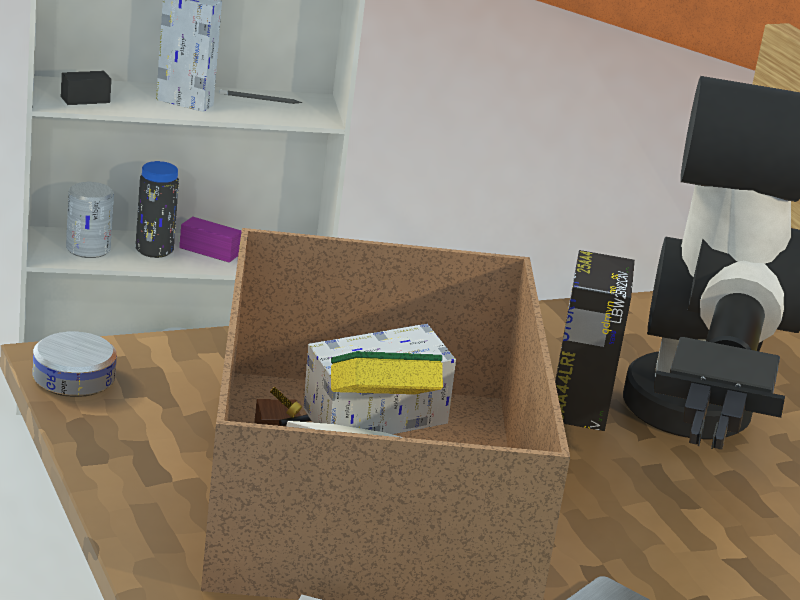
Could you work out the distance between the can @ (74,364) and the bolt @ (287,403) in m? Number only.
0.23
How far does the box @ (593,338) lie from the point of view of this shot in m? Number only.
1.91
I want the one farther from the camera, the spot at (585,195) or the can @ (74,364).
spot at (585,195)
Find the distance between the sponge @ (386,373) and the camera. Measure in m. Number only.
1.66
